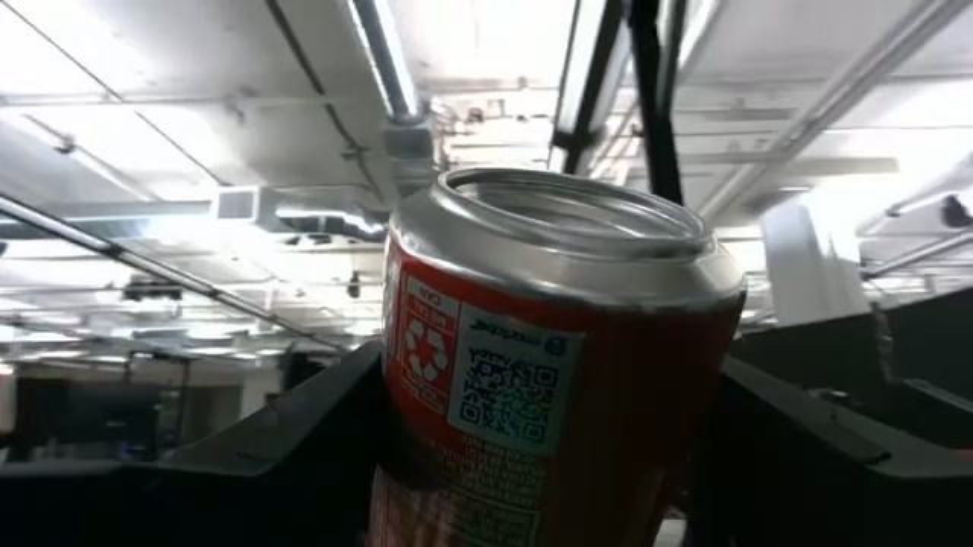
[request] Depth reading at the can in meters? Leave out the unit.
[reply] 0.071
